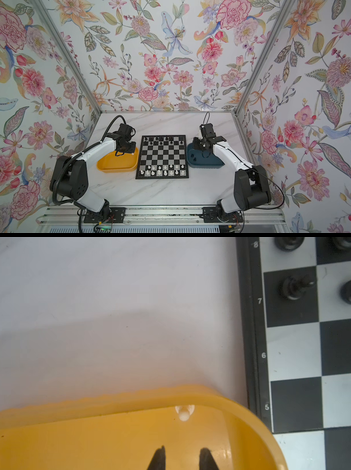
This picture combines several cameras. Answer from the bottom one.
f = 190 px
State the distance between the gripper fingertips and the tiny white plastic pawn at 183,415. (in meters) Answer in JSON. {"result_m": 0.063}
